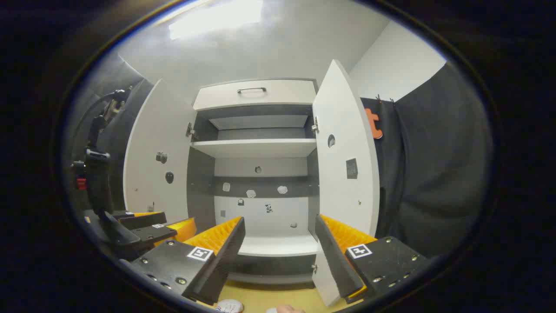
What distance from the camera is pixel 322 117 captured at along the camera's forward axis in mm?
380

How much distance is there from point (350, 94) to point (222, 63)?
7.042 ft

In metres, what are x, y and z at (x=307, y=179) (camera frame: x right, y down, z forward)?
(0.144, 0.113, 0.680)

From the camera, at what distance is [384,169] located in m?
0.74

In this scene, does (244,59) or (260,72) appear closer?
(244,59)

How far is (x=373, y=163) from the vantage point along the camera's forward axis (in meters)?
0.18

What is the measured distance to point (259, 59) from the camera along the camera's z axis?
4.933 ft

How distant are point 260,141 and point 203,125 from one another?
304 millimetres

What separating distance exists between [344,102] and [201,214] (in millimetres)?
666

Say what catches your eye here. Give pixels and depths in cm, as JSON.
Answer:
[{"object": "cabinet", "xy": [256, 148], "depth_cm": 52.1}]

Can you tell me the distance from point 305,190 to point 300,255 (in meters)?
0.36

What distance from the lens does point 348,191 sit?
0.810ft

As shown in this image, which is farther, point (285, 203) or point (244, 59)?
point (244, 59)

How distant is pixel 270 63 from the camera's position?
1617 mm

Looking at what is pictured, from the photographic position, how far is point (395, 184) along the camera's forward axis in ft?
2.37

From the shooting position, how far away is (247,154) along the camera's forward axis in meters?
0.64

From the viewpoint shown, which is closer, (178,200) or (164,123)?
(164,123)

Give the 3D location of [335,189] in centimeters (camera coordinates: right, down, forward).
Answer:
(13.5, 8.0, 30.4)
